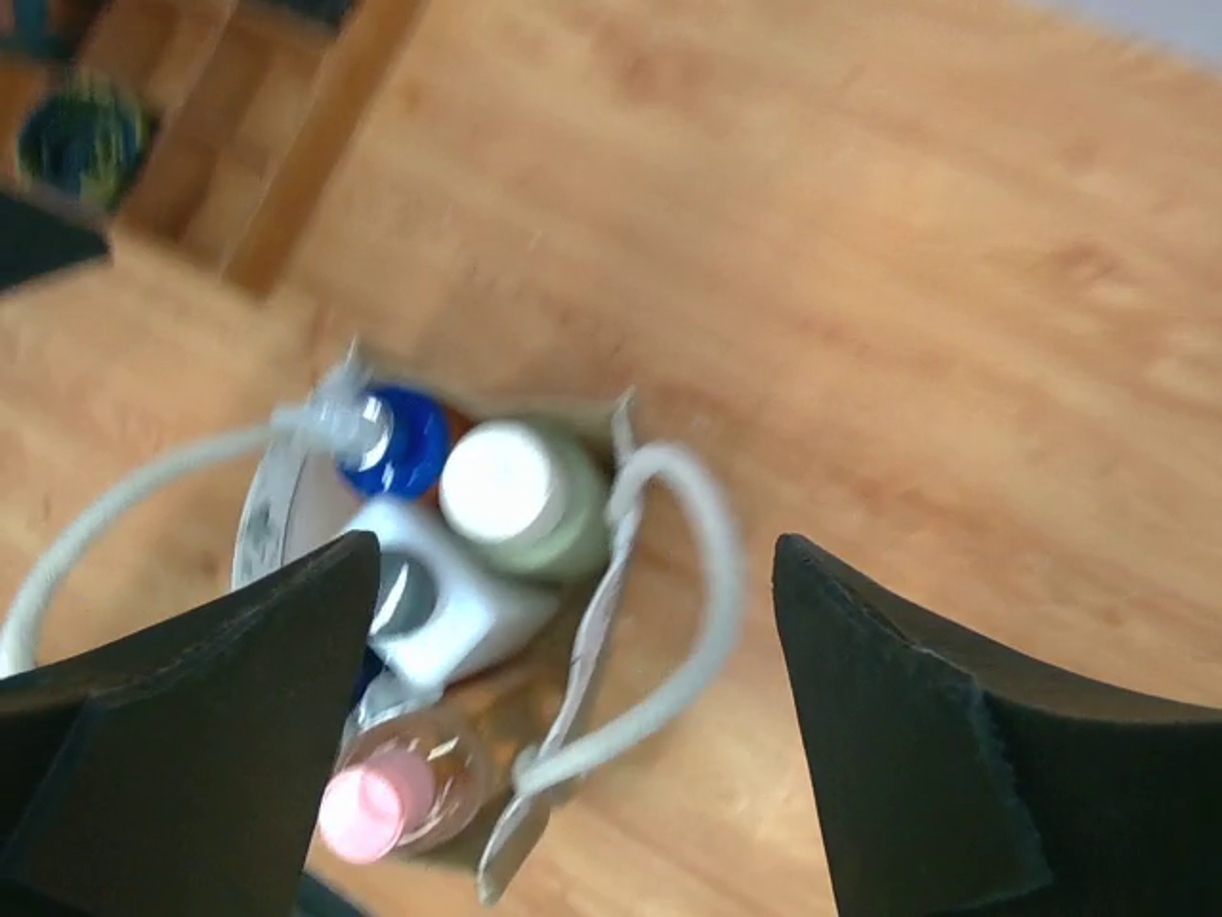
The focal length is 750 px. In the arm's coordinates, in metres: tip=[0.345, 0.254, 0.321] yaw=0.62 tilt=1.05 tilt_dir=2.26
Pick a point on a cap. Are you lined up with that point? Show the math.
Cap: pixel (375, 801)
Where the gripper would land if lowered straight down: (651, 578)
Gap right in the image ≈ -0.084 m
Gap up in the image ≈ -0.079 m
Image right, in the arm's axes = (cos(yaw), sin(yaw)) = (cos(0.62), sin(0.62)) = (0.814, 0.581)
Image up, in the arm's axes = (-sin(yaw), cos(yaw)) = (-0.581, 0.814)
Move = gap right × image right + gap up × image up = -0.084 × (0.814, 0.581) + (-0.079) × (-0.581, 0.814) = (-0.022, -0.113) m
Goal = tip + move = (0.345, 0.254) + (-0.022, -0.113) = (0.323, 0.141) m
Distance to move = √((-0.022)² + (-0.113)²) = 0.115 m
Lined up (within 0.02 m)? 0.115 ≥ 0.02, so no
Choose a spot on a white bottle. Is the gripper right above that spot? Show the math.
White bottle: pixel (451, 619)
Where the gripper would land if lowered straight down: (651, 578)
Gap right in the image ≈ -0.071 m
Gap up in the image ≈ -0.019 m
Image right, in the arm's axes = (cos(yaw), sin(yaw)) = (cos(0.62), sin(0.62)) = (0.814, 0.581)
Image up, in the arm's axes = (-sin(yaw), cos(yaw)) = (-0.581, 0.814)
Move = gap right × image right + gap up × image up = -0.071 × (0.814, 0.581) + (-0.019) × (-0.581, 0.814) = (-0.047, -0.057) m
Goal = tip + move = (0.345, 0.254) + (-0.047, -0.057) = (0.298, 0.197) m
Distance to move = √((-0.047)² + (-0.057)²) = 0.074 m
Lined up (within 0.02 m)? 0.074 ≥ 0.02, so no
